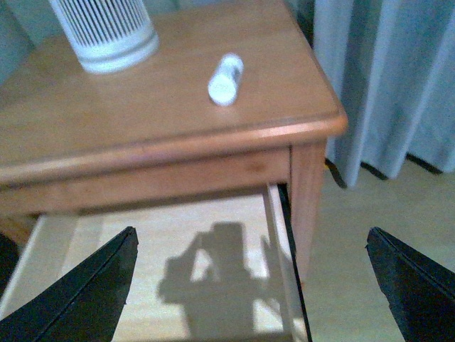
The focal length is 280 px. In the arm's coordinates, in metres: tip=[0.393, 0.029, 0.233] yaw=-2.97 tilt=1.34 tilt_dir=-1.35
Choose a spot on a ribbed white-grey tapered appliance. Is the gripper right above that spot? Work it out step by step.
Ribbed white-grey tapered appliance: at (104, 32)
Spot straight below the gripper: (270, 319)
Offset right in the picture ≈ -0.181 m
Offset up in the picture ≈ 0.351 m
Picture right, in the arm's axes = (cos(yaw), sin(yaw)) = (cos(-2.97), sin(-2.97)) = (-0.985, -0.171)
Picture up, in the arm's axes = (-sin(yaw), cos(yaw)) = (0.171, -0.985)
Move = offset right * picture right + offset up * picture up = -0.181 * (-0.985, -0.171) + 0.351 * (0.171, -0.985) = (0.238, -0.315) m
Goal = tip + move = (0.393, 0.029) + (0.238, -0.315) = (0.631, -0.286) m
Distance to move = sqrt(0.238^2 + (-0.315)^2) = 0.395 m
Lined up (within 0.02 m)? 0.395 >= 0.02, so no
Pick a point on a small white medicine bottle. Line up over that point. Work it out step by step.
Small white medicine bottle: at (225, 79)
Spot straight below the gripper: (270, 319)
Offset right in the picture ≈ -0.020 m
Offset up in the picture ≈ 0.221 m
Picture right, in the arm's axes = (cos(yaw), sin(yaw)) = (cos(-2.97), sin(-2.97)) = (-0.985, -0.171)
Picture up, in the arm's axes = (-sin(yaw), cos(yaw)) = (0.171, -0.985)
Move = offset right * picture right + offset up * picture up = -0.020 * (-0.985, -0.171) + 0.221 * (0.171, -0.985) = (0.057, -0.214) m
Goal = tip + move = (0.393, 0.029) + (0.057, -0.214) = (0.450, -0.185) m
Distance to move = sqrt(0.057^2 + (-0.214)^2) = 0.221 m
Already lined up (within 0.02 m)? 0.221 >= 0.02, so no
